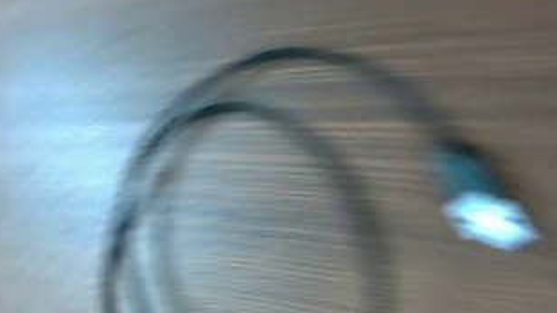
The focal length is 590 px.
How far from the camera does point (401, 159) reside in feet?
0.686

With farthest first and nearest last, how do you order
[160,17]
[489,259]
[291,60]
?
[160,17]
[291,60]
[489,259]

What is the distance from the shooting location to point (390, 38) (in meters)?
0.213

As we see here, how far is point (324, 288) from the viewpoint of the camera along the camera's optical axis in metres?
0.216

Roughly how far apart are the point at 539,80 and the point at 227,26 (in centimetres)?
11.0

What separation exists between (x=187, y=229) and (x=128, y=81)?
0.228 feet

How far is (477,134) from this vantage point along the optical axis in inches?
7.97

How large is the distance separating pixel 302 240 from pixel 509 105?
0.081 m

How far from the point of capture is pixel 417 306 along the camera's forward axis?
0.205m

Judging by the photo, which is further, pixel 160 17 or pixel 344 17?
pixel 160 17

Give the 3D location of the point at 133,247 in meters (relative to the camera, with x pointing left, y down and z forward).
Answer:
(0.062, 0.039, 0.243)

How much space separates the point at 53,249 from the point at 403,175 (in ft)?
0.519

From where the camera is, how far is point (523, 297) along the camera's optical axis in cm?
19.6

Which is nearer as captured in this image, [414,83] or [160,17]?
[414,83]

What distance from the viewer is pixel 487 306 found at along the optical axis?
0.651 ft

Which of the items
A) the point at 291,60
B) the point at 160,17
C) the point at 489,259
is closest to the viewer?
the point at 489,259

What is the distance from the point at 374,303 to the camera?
0.210 meters

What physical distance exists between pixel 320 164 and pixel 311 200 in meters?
0.014

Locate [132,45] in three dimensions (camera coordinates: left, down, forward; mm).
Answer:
(64, -48, 248)

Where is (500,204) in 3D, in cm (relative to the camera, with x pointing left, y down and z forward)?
(-6.8, 1.5, 19.9)

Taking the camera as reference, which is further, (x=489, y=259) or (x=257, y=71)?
(x=257, y=71)

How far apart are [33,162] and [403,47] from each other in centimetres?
17.1

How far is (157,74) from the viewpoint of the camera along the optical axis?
243mm
